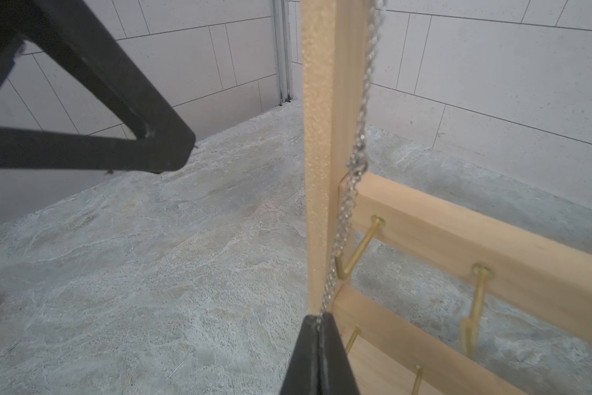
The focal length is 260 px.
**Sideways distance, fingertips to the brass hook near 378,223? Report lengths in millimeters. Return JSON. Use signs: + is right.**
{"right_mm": 25}

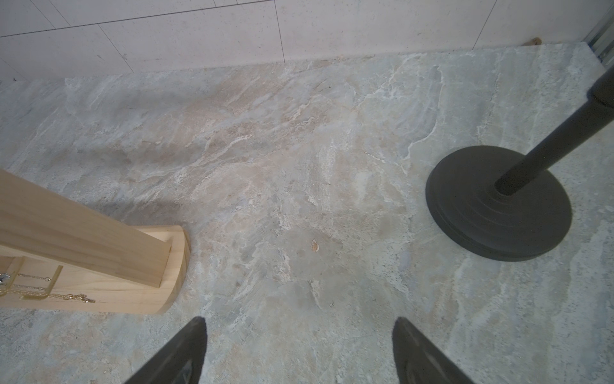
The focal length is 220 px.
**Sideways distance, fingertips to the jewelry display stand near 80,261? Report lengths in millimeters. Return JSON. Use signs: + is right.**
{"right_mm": -154}

